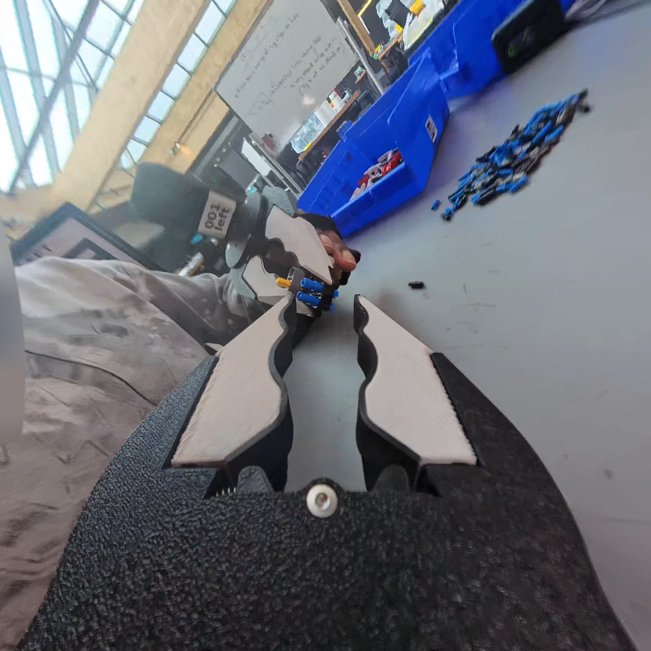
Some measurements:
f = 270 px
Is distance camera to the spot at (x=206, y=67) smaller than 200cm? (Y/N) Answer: N
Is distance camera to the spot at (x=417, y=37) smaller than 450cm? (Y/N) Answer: Y
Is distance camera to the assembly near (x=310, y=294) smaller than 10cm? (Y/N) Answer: N
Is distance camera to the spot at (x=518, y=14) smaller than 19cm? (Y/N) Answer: N
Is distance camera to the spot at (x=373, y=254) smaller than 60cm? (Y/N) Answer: Y
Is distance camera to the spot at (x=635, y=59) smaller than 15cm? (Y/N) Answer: N
